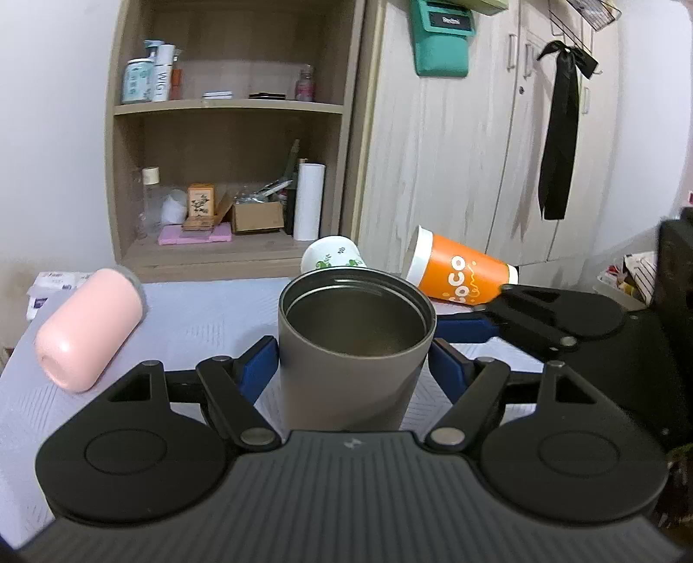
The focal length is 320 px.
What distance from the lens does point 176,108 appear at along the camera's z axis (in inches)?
19.16

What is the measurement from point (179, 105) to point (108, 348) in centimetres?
48.3

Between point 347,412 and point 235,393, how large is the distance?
0.06m

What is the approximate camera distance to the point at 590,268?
3.749 ft

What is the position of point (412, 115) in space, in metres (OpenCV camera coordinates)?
(0.123, -0.304, 0.589)

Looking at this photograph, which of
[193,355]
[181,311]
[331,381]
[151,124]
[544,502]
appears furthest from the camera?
[151,124]

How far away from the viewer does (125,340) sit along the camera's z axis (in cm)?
23.5

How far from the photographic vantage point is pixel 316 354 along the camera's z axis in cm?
11.7

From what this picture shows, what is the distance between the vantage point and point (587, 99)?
2.535 ft

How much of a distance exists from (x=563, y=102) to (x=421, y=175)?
1.415 ft

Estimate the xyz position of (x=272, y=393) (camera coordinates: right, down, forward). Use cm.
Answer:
(-5.7, 9.3, 22.2)

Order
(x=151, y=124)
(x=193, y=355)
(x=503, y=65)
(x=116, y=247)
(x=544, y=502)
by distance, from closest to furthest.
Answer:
(x=544, y=502) → (x=193, y=355) → (x=116, y=247) → (x=503, y=65) → (x=151, y=124)

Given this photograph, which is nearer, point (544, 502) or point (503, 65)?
point (544, 502)

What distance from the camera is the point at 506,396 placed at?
85 mm

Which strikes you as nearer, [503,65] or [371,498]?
[371,498]

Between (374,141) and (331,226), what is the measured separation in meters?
0.21

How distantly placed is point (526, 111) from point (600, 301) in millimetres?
756

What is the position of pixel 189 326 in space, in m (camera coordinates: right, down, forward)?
(-0.152, 0.055, 0.276)

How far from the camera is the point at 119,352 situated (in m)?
0.22

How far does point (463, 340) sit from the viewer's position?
0.587 feet

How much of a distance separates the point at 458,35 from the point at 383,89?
206 mm

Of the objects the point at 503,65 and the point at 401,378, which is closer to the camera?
the point at 401,378

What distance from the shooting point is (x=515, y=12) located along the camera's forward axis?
0.54 metres
